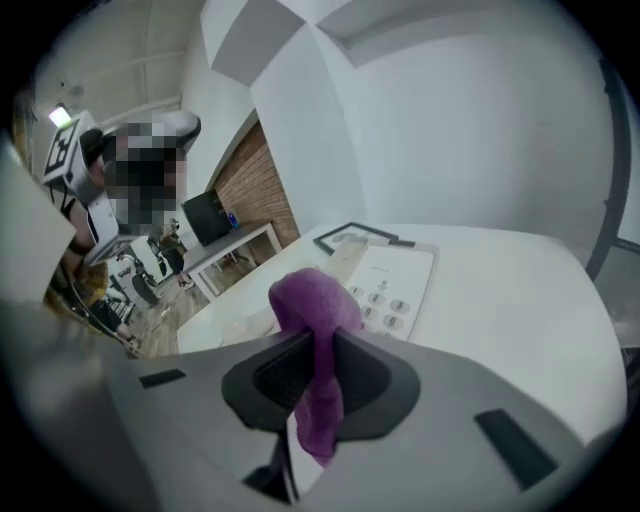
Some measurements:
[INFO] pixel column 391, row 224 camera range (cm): 43.1
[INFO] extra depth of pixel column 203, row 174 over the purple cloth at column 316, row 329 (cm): 146.7
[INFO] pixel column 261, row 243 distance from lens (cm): 171.3
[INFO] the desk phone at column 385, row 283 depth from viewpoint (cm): 17.4
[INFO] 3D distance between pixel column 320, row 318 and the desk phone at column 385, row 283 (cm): 10.7
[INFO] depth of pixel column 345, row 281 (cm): 20.5
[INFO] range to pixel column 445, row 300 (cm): 17.7
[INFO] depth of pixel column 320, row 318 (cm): 10.0
